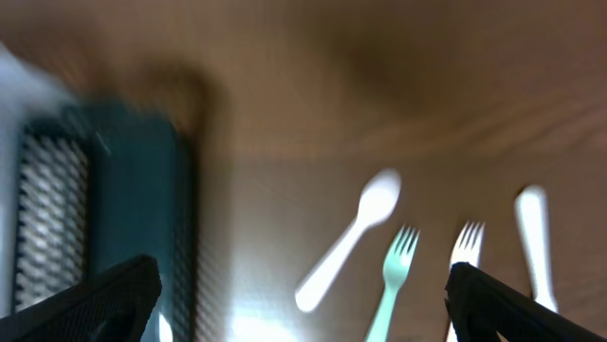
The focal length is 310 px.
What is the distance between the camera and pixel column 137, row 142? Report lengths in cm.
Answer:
31.4cm
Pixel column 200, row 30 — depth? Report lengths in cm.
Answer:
32.0cm
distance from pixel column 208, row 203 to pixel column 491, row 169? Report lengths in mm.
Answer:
290mm
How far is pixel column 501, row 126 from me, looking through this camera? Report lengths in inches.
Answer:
12.2in
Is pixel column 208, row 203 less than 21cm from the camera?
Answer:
no
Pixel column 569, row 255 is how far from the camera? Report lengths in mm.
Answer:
303mm
